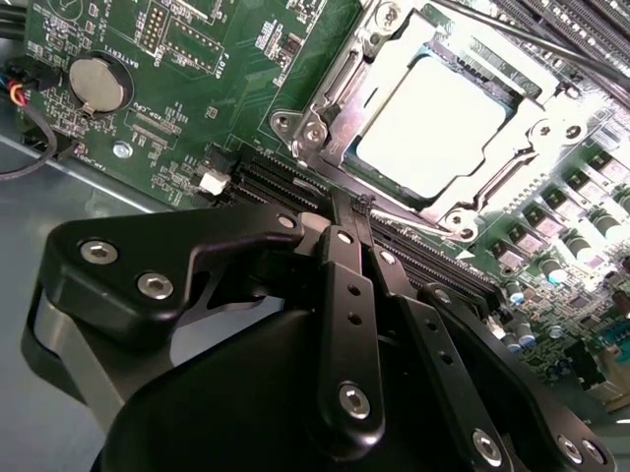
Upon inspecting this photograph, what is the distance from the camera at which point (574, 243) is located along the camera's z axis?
0.170 metres

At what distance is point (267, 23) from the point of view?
0.132m

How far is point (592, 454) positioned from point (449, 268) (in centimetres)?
10.8

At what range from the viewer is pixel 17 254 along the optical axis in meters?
0.144

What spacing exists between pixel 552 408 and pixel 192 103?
14.9cm

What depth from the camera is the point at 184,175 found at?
169mm

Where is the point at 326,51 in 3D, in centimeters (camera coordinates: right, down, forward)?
(0.4, -6.4, 13.6)

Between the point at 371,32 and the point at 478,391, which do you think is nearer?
the point at 478,391

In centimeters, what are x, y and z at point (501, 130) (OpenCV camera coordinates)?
(6.7, -3.7, 13.9)

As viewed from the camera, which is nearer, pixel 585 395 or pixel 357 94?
pixel 357 94

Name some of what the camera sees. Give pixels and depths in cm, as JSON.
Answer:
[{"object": "green motherboard", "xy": [217, 88], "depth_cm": 14.6}, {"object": "cpu cover", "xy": [340, 92], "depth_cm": 13.7}, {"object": "coin battery", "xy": [98, 82], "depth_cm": 14.2}]

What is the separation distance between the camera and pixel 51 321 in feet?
0.232

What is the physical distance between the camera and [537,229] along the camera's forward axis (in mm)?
162

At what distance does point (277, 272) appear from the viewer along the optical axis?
0.108 metres

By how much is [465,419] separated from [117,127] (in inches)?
6.28

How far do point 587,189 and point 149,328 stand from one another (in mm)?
162

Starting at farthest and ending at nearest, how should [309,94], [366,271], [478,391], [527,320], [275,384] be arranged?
[527,320]
[309,94]
[366,271]
[478,391]
[275,384]

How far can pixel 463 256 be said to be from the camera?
182mm
